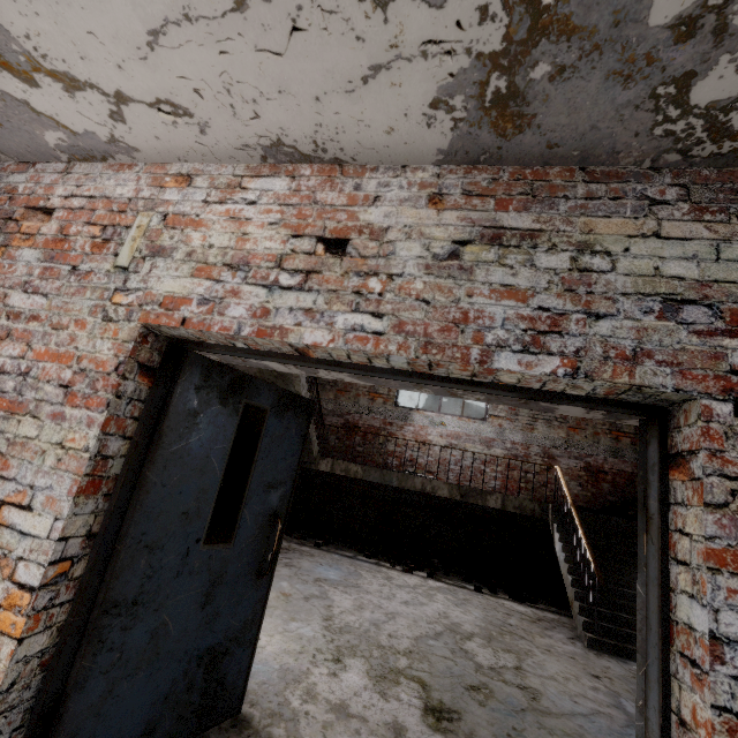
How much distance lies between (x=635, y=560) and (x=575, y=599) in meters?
1.56

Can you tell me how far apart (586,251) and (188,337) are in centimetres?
194

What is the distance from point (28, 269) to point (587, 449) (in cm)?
1081

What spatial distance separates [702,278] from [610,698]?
180 inches

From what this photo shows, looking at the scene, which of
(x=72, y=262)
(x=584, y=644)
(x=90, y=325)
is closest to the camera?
(x=90, y=325)

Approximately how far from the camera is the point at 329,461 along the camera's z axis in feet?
29.3

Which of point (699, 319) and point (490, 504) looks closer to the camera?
point (699, 319)

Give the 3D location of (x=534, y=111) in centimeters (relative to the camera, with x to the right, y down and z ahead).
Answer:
(66, -103, 147)

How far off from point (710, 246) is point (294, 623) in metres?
4.63

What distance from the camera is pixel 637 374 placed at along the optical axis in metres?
1.36

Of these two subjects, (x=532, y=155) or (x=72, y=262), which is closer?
(x=532, y=155)

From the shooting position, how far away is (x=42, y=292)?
6.74ft

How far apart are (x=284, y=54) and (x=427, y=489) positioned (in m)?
8.11

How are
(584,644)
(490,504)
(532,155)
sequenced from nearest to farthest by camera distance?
(532,155) → (584,644) → (490,504)

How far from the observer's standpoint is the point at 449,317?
1.56 metres

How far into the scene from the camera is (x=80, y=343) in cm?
190

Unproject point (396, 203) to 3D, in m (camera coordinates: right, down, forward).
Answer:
(0.13, -0.80, 1.79)

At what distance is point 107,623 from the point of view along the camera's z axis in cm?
180

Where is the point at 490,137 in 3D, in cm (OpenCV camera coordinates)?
(53, -101, 161)

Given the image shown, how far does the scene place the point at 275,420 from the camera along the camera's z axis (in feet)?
8.78

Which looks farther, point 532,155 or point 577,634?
point 577,634

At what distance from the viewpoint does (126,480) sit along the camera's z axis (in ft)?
6.12

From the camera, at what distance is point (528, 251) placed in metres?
1.58
